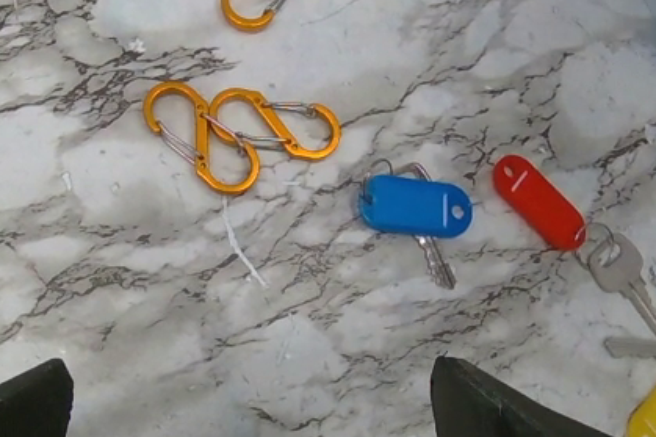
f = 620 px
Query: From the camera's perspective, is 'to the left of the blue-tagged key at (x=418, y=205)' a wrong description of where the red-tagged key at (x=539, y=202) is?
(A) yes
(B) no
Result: A
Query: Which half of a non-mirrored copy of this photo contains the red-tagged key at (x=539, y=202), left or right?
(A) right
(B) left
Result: A
